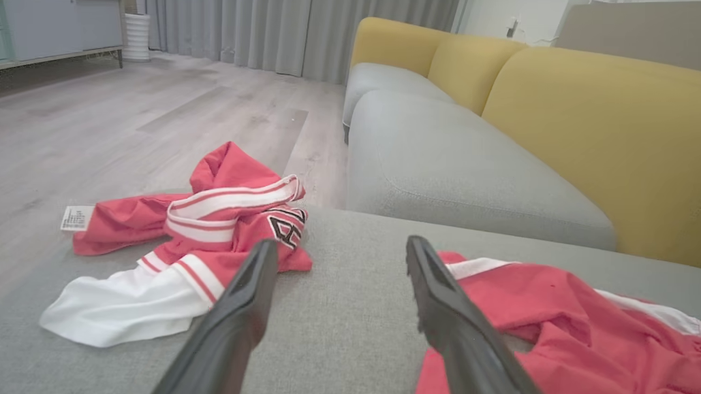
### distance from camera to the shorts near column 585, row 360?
10.3 inches

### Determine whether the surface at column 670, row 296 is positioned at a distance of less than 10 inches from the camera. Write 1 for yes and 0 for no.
0

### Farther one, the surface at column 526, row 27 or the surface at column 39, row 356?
the surface at column 526, row 27

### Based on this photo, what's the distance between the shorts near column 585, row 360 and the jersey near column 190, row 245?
13.6 inches

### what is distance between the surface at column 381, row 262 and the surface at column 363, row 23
110.5 inches

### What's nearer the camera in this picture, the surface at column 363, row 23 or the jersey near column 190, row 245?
the jersey near column 190, row 245

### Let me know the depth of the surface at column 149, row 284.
9.9 inches

